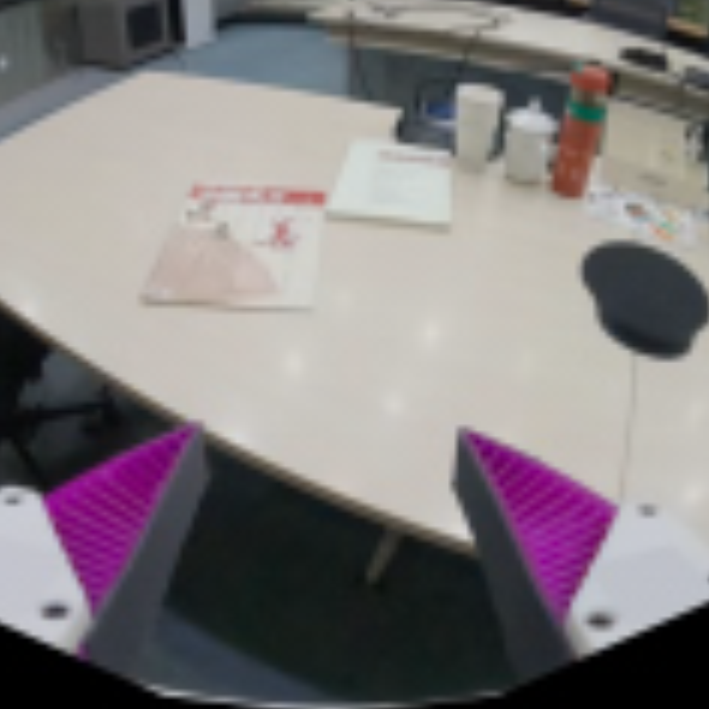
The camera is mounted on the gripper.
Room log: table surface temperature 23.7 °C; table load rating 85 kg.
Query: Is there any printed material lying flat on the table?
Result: Yes, there is printed material lying flat on the table.
Query: how much further is the point at column 195, row 27 than the long pale table at column 321, row 321 from the cam
[m]
Result: Around 3.184 meters.
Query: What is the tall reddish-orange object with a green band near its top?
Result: It is a bottle.
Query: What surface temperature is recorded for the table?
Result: 23.7 °C
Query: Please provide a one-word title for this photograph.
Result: Tabletop
